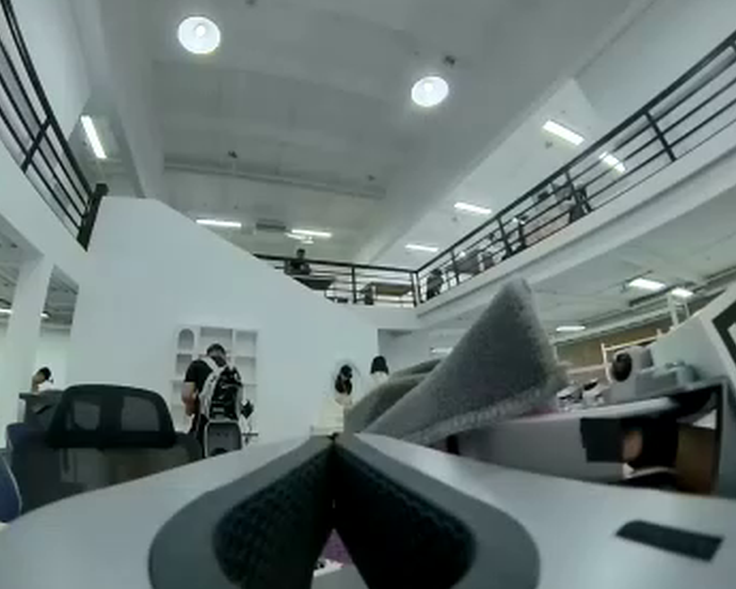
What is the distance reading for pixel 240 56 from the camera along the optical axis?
3.677 meters

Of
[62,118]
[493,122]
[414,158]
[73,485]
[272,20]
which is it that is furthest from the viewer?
[414,158]

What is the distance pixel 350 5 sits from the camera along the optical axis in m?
3.149

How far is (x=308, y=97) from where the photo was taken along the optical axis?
4.521 m

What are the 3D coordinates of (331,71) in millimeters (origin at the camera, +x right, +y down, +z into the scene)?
(-466, -3281, 4110)

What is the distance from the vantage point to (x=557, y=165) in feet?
18.939

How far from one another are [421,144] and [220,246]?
4.032m

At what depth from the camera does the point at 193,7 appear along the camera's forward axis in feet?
9.282

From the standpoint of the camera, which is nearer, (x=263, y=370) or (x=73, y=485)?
(x=73, y=485)

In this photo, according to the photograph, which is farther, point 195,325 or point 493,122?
point 493,122

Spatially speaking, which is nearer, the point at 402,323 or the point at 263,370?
the point at 263,370

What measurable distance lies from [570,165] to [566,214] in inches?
25.38

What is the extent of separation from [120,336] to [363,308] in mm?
3795

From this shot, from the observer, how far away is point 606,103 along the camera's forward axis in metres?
3.067

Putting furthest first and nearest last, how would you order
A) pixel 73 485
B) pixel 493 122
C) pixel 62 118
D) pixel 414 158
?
pixel 414 158
pixel 493 122
pixel 62 118
pixel 73 485

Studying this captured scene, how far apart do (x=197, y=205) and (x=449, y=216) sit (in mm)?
5997

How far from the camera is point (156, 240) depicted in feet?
10.503

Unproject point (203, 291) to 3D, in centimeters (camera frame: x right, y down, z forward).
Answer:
(-180.1, -3.0, 324.6)

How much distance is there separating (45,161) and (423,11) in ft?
14.816

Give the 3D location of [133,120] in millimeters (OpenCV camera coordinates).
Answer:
(-3313, -2522, 3527)

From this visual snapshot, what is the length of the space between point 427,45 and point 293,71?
1951mm

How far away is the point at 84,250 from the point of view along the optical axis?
2724 millimetres

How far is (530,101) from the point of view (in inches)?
162.83
